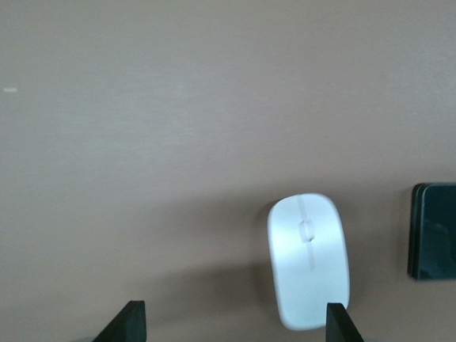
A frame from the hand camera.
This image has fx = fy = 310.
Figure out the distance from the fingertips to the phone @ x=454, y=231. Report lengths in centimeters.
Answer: 19.8
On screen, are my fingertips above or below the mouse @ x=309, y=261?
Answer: below
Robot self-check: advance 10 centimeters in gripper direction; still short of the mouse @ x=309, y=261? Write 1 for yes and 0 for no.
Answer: 0
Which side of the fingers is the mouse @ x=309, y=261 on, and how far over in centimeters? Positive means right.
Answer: +4.9
